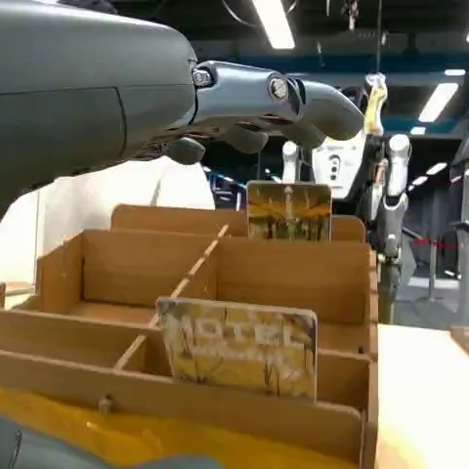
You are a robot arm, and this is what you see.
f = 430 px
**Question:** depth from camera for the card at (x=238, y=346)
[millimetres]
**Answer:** 144

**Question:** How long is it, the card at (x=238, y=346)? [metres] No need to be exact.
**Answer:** 0.05

